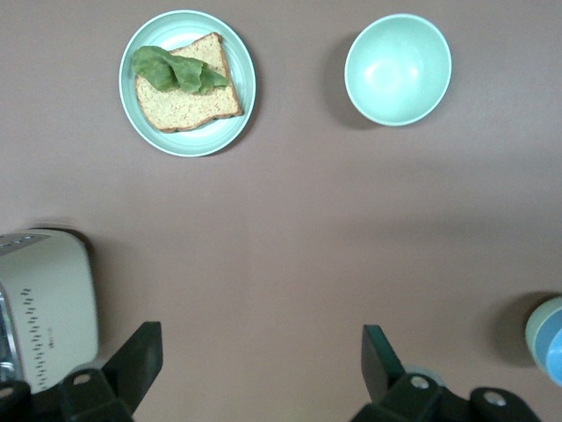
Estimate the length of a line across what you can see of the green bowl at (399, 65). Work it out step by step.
True size ≈ 13.4 cm
Opposite edges: (345, 69), (450, 69)
Size in pixels = 450 - 345 = 105 px
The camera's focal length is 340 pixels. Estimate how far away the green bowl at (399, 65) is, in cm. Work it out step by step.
Depth = focal length × true size / size in pixels = 340 × 13.4 / 105 = 43.4 cm
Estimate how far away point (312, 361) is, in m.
0.594
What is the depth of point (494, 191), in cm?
51.4
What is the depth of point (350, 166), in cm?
52.0
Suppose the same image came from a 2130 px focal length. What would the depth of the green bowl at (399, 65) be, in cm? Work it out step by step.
Depth = focal length × true size / size in pixels = 2130 × 13.4 / 105 = 271.8 cm
